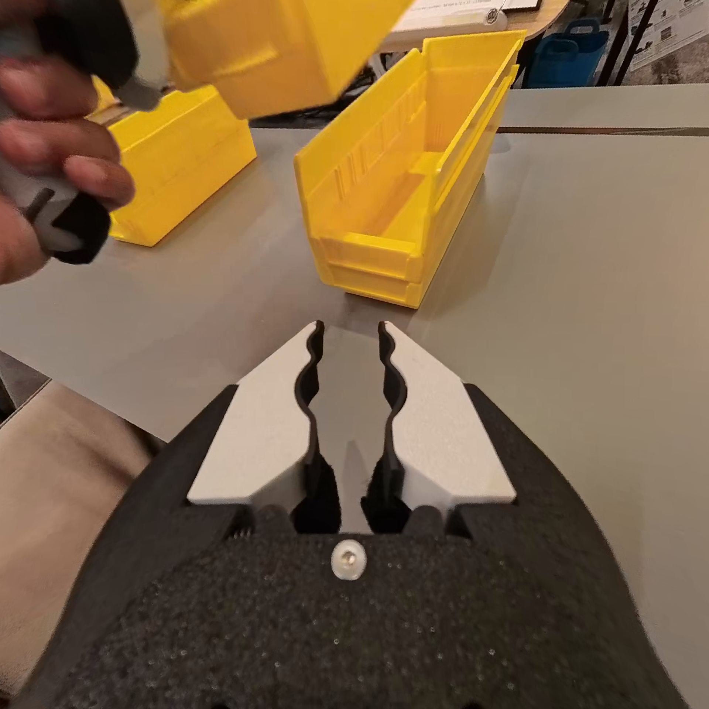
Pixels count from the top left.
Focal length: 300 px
Point 566,148 is at a depth of 40.2cm.
Depth comparison of the single bin at 180,161 and point 524,369: the farther is the single bin at 180,161.
When point 271,350 and point 664,579 are compared by distance to the camera, the closer is point 664,579.
